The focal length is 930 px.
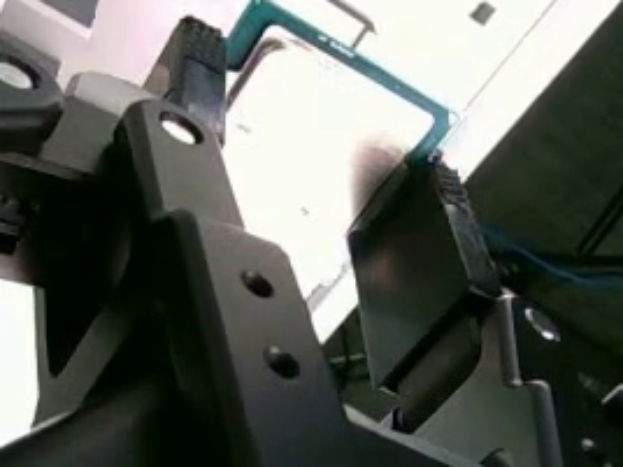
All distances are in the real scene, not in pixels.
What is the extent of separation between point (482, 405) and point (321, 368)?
36mm

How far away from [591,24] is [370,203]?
0.237m

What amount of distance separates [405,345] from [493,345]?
1.9cm

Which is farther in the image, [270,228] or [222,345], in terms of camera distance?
[270,228]

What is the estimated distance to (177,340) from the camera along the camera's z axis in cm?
8.5

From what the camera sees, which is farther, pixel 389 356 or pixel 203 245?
pixel 389 356

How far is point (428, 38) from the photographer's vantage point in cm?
36.4

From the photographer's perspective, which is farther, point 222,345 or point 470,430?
point 470,430

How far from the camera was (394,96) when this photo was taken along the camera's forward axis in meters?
0.152

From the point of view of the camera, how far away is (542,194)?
1397mm

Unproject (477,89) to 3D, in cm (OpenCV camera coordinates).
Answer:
(6.5, -5.7, 37.9)

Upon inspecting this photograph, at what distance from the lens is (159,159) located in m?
0.104

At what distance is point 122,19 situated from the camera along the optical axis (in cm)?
33.7

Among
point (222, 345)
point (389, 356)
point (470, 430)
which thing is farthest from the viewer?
point (389, 356)

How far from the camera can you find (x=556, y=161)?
1.370 meters

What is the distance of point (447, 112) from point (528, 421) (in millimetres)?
66

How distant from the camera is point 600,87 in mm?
1314

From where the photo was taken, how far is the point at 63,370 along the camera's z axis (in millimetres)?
106

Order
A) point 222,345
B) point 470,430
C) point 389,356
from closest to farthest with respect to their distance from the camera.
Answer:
1. point 222,345
2. point 470,430
3. point 389,356

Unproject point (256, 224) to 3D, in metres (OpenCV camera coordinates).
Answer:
(-0.010, -0.001, 0.160)

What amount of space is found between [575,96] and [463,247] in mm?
1236

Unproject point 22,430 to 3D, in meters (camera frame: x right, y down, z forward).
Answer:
(-0.147, 0.100, 0.452)
